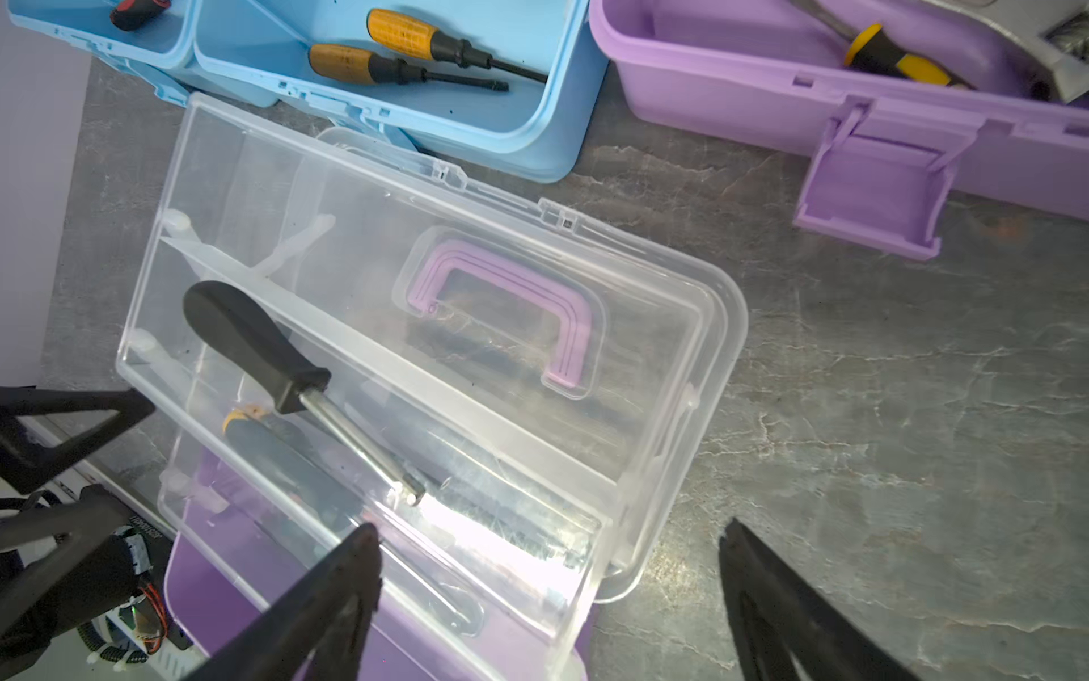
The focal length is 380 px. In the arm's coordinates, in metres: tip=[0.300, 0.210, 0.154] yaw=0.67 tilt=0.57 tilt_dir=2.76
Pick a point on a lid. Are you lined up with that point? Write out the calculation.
Lid: at (527, 346)
Where the gripper would land: (620, 429)
Gap right in the picture ≈ -0.060 m
Gap up in the picture ≈ 0.046 m
Picture right, in the arm's axes = (cos(yaw), sin(yaw)) = (cos(0.67), sin(0.67)) = (0.784, 0.621)
Picture up, in the arm's axes = (-sin(yaw), cos(yaw)) = (-0.621, 0.784)
Move = gap right · picture right + gap up · picture up = -0.060 · (0.784, 0.621) + 0.046 · (-0.621, 0.784) = (-0.076, -0.001) m
Goal = tip + move = (0.300, 0.210) + (-0.076, -0.001) = (0.224, 0.209) m
Distance to move = √((-0.076)² + (-0.001)²) = 0.076 m
Lined up (within 0.02 m)? 0.076 ≥ 0.02, so no
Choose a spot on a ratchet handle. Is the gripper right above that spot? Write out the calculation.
Ratchet handle: at (228, 320)
Where the gripper would land: (620, 429)
Gap right in the picture ≈ -0.144 m
Gap up in the picture ≈ 0.055 m
Picture right, in the arm's axes = (cos(yaw), sin(yaw)) = (cos(0.67), sin(0.67)) = (0.784, 0.621)
Picture up, in the arm's axes = (-sin(yaw), cos(yaw)) = (-0.621, 0.784)
Move = gap right · picture right + gap up · picture up = -0.144 · (0.784, 0.621) + 0.055 · (-0.621, 0.784) = (-0.147, -0.046) m
Goal = tip + move = (0.300, 0.210) + (-0.147, -0.046) = (0.153, 0.164) m
Distance to move = √((-0.147)² + (-0.046)²) = 0.154 m
Lined up (within 0.02 m)? 0.154 ≥ 0.02, so no
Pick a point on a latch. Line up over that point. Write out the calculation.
Latch: at (882, 168)
Where the gripper would land: (620, 429)
Gap right in the picture ≈ 0.111 m
Gap up in the picture ≈ 0.115 m
Picture right, in the arm's axes = (cos(yaw), sin(yaw)) = (cos(0.67), sin(0.67)) = (0.784, 0.621)
Picture up, in the arm's axes = (-sin(yaw), cos(yaw)) = (-0.621, 0.784)
Move = gap right · picture right + gap up · picture up = 0.111 · (0.784, 0.621) + 0.115 · (-0.621, 0.784) = (0.016, 0.159) m
Goal = tip + move = (0.300, 0.210) + (0.016, 0.159) = (0.316, 0.369) m
Distance to move = √(0.016² + 0.159²) = 0.160 m
Lined up before moving (within 0.02 m)? 0.160 ≥ 0.02, so no
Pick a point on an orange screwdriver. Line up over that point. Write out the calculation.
Orange screwdriver: at (399, 32)
Where the gripper would land: (620, 429)
Gap right in the picture ≈ -0.150 m
Gap up in the picture ≈ 0.248 m
Picture right, in the arm's axes = (cos(yaw), sin(yaw)) = (cos(0.67), sin(0.67)) = (0.784, 0.621)
Picture up, in the arm's axes = (-sin(yaw), cos(yaw)) = (-0.621, 0.784)
Move = gap right · picture right + gap up · picture up = -0.150 · (0.784, 0.621) + 0.248 · (-0.621, 0.784) = (-0.272, 0.101) m
Goal = tip + move = (0.300, 0.210) + (-0.272, 0.101) = (0.028, 0.311) m
Distance to move = √((-0.272)² + 0.101²) = 0.290 m
Lined up before moving (within 0.02 m)? 0.290 ≥ 0.02, so no
